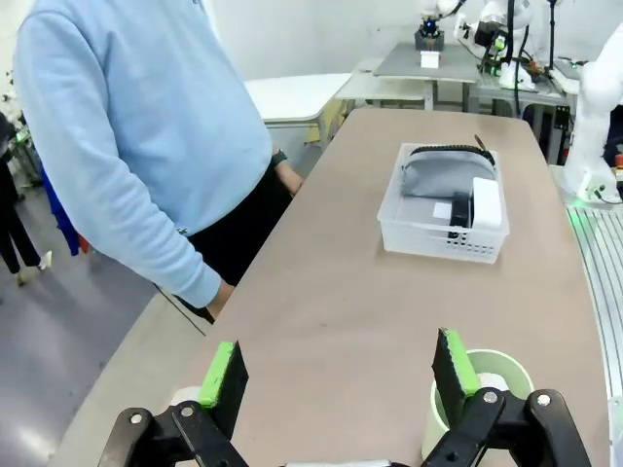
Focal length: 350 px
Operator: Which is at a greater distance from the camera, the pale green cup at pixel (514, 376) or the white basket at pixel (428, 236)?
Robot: white basket
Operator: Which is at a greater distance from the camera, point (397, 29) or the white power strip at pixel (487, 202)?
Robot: point (397, 29)
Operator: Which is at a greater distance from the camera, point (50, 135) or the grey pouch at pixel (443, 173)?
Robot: grey pouch at pixel (443, 173)
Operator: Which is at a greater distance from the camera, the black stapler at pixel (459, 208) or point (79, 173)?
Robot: black stapler at pixel (459, 208)
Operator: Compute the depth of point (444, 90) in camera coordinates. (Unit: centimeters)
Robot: 243.8
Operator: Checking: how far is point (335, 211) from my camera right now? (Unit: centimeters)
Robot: 71.0
